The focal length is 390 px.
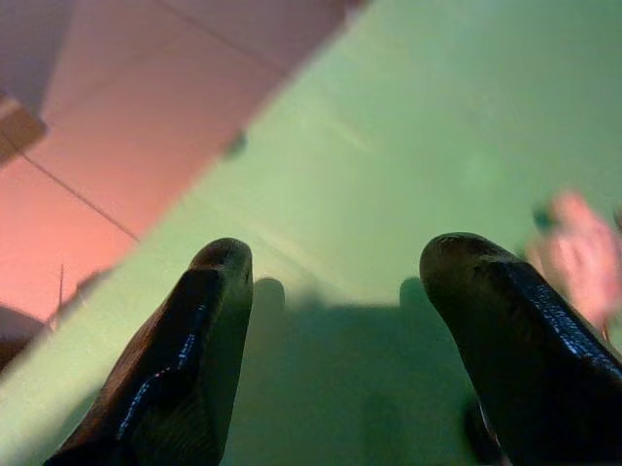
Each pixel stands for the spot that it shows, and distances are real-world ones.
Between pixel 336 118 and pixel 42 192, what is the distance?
2.834ft

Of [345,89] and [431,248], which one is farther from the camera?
[345,89]

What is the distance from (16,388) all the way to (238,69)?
915 mm

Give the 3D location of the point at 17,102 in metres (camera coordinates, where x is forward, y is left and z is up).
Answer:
(0.832, 0.626, 0.270)

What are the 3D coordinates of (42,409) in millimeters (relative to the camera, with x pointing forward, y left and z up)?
(104, 71, -48)

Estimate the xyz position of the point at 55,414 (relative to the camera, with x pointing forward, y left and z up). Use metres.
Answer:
(0.104, 0.068, -0.049)

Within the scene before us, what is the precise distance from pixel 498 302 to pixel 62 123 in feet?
3.166

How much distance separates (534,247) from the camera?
14.2 centimetres

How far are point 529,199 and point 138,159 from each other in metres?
0.797

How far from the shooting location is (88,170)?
0.787 meters

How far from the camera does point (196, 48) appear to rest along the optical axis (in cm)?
92.9

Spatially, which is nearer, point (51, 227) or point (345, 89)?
point (345, 89)

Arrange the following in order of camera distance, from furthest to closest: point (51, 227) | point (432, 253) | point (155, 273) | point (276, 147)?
point (51, 227) → point (276, 147) → point (155, 273) → point (432, 253)

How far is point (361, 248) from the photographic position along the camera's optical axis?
0.136 meters

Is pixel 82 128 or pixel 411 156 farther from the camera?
pixel 82 128

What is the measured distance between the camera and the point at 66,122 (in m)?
0.824

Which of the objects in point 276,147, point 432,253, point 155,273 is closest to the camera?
point 432,253

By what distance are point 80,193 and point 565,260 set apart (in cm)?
83.8

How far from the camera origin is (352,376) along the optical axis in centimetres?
11.4

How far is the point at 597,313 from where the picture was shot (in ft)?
0.417

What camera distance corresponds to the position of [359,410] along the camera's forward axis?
10.9 cm

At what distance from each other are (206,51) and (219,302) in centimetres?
98.8

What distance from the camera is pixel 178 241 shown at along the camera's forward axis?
12.9 centimetres
